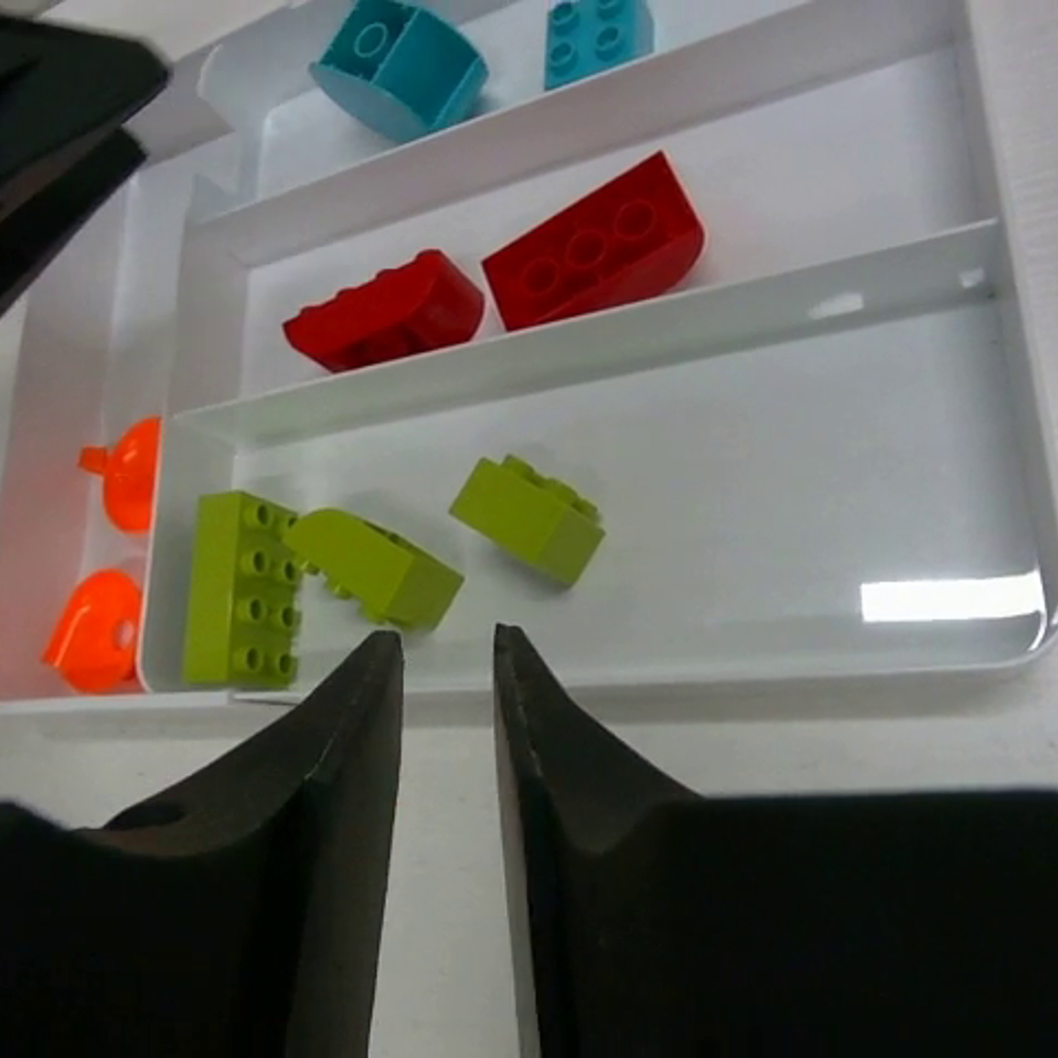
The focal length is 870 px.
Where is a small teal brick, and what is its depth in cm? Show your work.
Pixel: (594, 34)
Edges: (547, 45), (653, 45)
Size in the image = 653 − 547 = 106 px
True size ≈ 3.4 cm
Depth = focal length × true size ÷ size in the image = 870 × 3.4 ÷ 106 = 27.9 cm
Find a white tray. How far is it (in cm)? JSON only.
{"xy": [805, 439], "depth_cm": 23.7}
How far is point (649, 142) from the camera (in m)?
0.281
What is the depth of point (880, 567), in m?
0.221
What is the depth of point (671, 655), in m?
0.242
